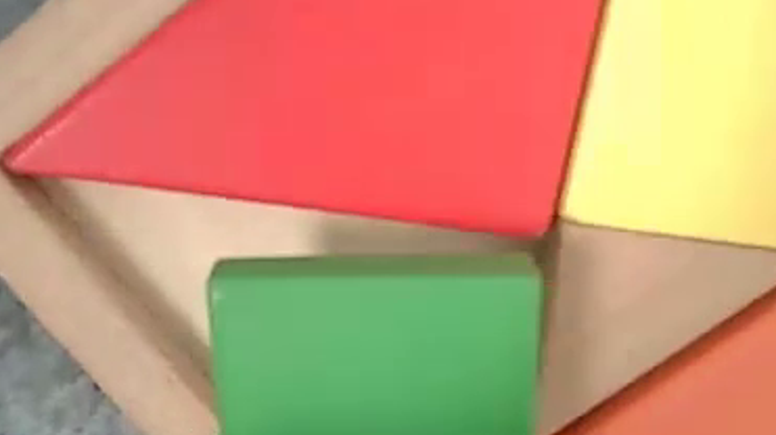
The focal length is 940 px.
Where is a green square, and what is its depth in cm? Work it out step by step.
Position in the image: (377, 394)
Edges: (216, 407), (536, 401)
Span in pixels = √((536 - 216)² + (407 - 401)²) = 320 px
Physical span ≈ 3.8 cm
Depth = focal length · physical span / span in pixels = 940 · 3.8 / 320 = 11.2 cm
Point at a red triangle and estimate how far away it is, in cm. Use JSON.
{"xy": [369, 30], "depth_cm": 11.4}
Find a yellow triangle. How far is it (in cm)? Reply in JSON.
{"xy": [764, 59], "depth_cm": 11.5}
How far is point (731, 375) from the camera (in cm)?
12.9
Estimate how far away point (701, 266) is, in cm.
12.4
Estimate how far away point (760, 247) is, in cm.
12.3
